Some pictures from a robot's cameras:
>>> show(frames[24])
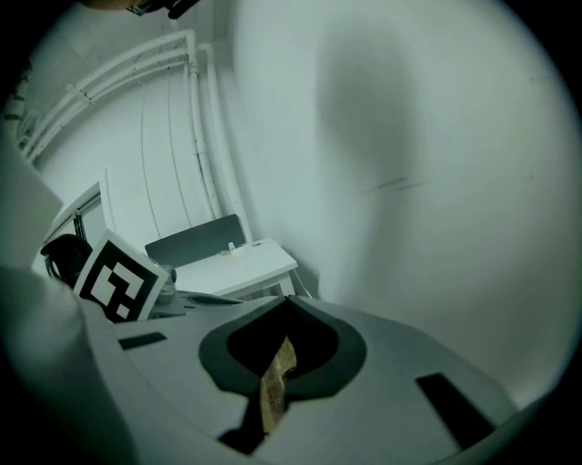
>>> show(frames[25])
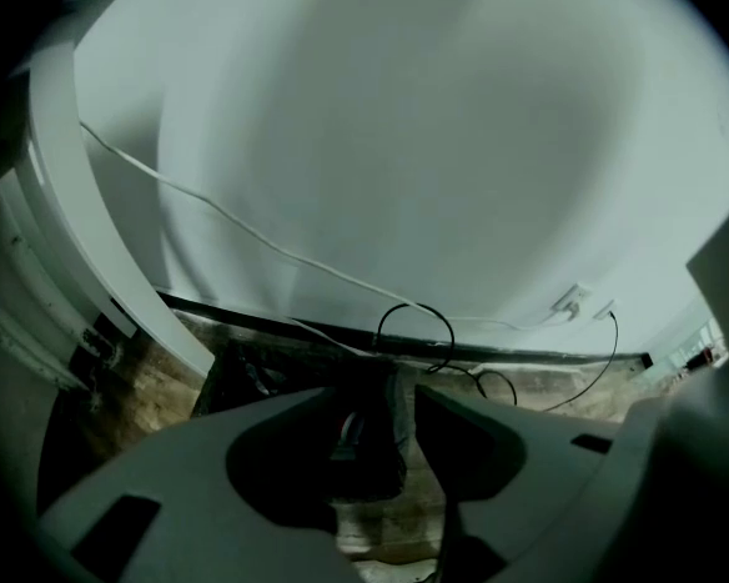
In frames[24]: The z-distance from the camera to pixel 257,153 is 1.01 metres.
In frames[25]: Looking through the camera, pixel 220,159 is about 0.22 metres away.
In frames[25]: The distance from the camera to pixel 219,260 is 0.37 metres.
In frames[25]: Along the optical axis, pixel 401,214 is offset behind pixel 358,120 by 0.08 metres.
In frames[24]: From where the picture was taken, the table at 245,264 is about 0.64 metres away.
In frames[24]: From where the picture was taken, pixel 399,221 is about 0.21 metres away.
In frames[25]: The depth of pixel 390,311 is 0.43 metres.
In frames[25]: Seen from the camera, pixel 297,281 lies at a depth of 0.39 metres.
